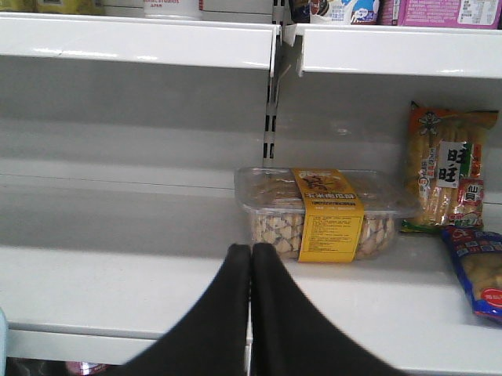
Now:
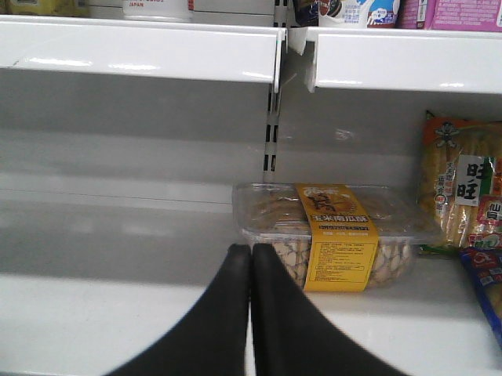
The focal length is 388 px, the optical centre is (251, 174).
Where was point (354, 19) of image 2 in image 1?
[340, 17]
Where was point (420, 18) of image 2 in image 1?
[394, 16]
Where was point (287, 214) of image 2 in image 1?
[283, 192]
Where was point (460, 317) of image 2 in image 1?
[437, 283]
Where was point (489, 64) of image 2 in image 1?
[440, 53]
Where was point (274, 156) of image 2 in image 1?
[272, 144]
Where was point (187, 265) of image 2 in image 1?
[194, 241]
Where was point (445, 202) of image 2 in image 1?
[428, 184]
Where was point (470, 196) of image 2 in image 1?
[450, 179]
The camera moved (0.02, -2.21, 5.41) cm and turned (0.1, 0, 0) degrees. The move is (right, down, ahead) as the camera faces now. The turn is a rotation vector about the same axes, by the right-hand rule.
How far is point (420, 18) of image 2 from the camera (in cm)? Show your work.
In image 1: (394, 16)
Lens distortion: small
Corrected for the turn = (394, 16) rotated by (-0.1, 0, 0) degrees = (394, 17)
Disparity in x = 394 - 420 = -26 px
Pixels from centre = 394 - 251 = 143 px
Depth = (focal length * move right - pixels from centre * move ahead) / disparity = (388 * 0.02 - 143 * 5.41) / (-26) = (7.76 - 773.63) / (-26) = -765.87 / (-26) = 29.5 cm
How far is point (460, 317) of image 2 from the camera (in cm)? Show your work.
In image 1: (437, 283)
Lens distortion: small
Corrected for the turn = (437, 283) rotated by (-0.1, 0, 0) degrees = (437, 284)
Disparity in y = 284 - 317 = -33 px
Pixels from centre = 284 - 174 = 110 px
Depth = (focal length * move down - pixels from centre * move ahead) / disparity = (388 * (-2.21) - 110 * 5.41) / (-33) = (-857.48 - 595.1) / (-33) = -1452.58 / (-33) = 44.0 cm
